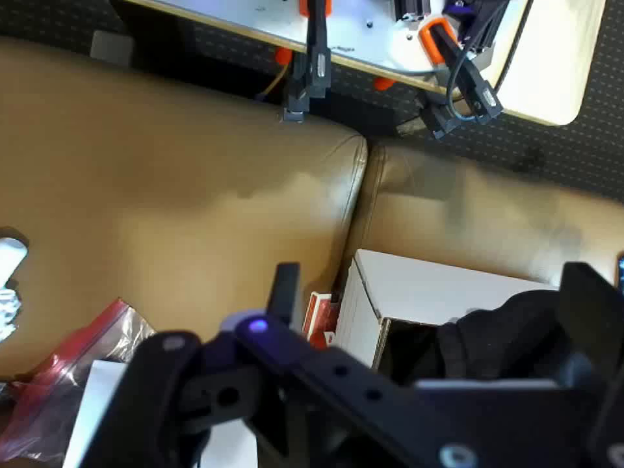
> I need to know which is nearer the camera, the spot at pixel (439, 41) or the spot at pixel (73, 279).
spot at pixel (439, 41)
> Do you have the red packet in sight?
yes
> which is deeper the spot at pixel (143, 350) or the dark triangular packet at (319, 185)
not in this picture
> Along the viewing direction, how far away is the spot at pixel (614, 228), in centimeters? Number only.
88.4
